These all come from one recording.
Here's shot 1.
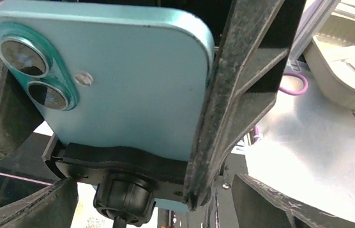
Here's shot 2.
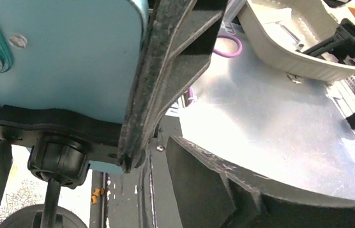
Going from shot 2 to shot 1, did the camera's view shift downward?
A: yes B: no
B
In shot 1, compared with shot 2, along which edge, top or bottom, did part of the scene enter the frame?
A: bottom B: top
B
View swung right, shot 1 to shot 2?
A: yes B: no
A
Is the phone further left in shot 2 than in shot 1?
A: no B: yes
B
